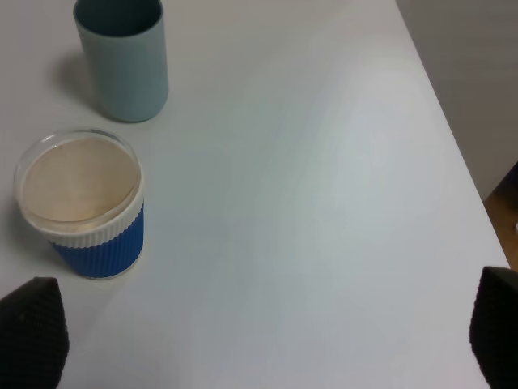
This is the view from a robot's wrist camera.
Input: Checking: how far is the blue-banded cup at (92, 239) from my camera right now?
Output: 29.2 centimeters.
